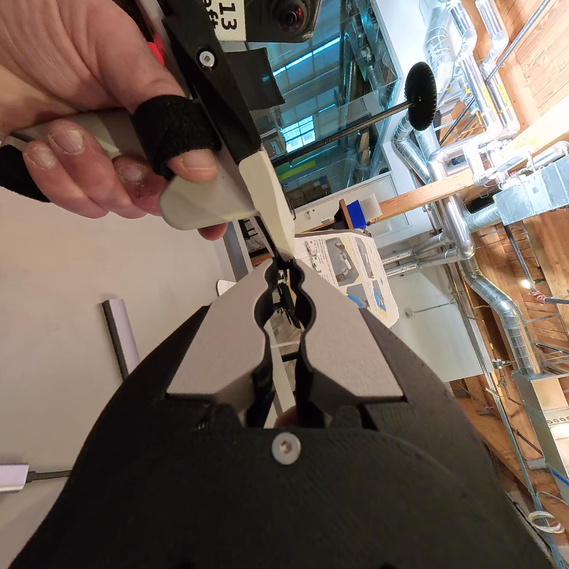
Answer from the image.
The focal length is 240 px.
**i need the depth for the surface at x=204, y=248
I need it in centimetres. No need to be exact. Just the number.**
53

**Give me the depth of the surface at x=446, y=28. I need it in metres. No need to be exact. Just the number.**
2.47

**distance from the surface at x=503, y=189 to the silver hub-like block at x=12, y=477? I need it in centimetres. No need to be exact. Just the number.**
318

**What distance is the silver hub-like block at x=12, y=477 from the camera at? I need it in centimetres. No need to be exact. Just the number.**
16

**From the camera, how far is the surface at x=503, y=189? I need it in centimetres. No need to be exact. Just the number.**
221

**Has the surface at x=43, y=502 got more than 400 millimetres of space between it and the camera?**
nope

